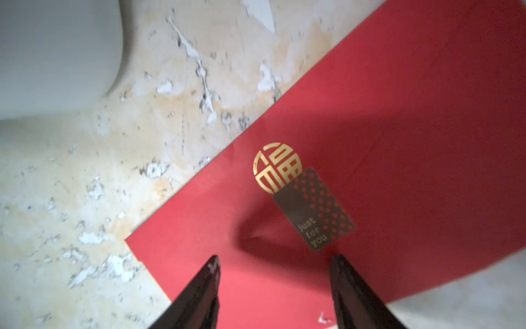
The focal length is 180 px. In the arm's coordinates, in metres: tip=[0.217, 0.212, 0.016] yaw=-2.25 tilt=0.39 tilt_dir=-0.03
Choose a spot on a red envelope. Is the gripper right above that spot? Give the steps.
Red envelope: at (412, 114)
Where the gripper would land: (273, 255)
Gap right in the picture ≈ 0.060 m
Gap up in the picture ≈ 0.070 m
Picture right, in the arm's axes = (cos(yaw), sin(yaw)) = (cos(-2.25), sin(-2.25)) = (-0.628, -0.778)
Picture up, in the arm's axes = (-sin(yaw), cos(yaw)) = (0.778, -0.628)
Move = gap right × picture right + gap up × picture up = 0.060 × (-0.628, -0.778) + 0.070 × (0.778, -0.628) = (0.017, -0.091) m
New position = tip + move = (0.217, 0.212) + (0.017, -0.091) = (0.234, 0.121) m
Distance to move = √(0.017² + (-0.091)²) = 0.093 m
Lined up (within 0.02 m)? 0.093 ≥ 0.02, so no
